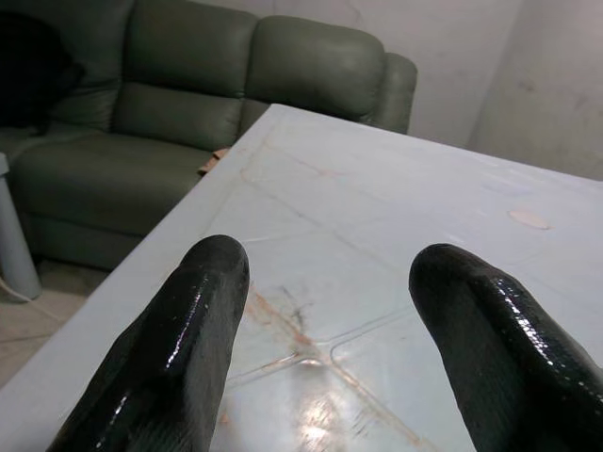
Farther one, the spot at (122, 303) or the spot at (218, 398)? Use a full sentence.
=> As for the spot at (122, 303) and the spot at (218, 398), the farther away is the spot at (122, 303).
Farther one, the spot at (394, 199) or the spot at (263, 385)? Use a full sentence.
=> As for the spot at (394, 199) and the spot at (263, 385), the farther away is the spot at (394, 199).
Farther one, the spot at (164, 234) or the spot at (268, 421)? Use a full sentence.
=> As for the spot at (164, 234) and the spot at (268, 421), the farther away is the spot at (164, 234).
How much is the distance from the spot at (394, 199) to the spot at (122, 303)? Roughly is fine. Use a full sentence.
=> Measured in 3D, the distance from the spot at (394, 199) to the spot at (122, 303) is 13 inches.
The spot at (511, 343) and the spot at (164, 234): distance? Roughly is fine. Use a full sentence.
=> The actual distance between the spot at (511, 343) and the spot at (164, 234) is close to 10 inches.
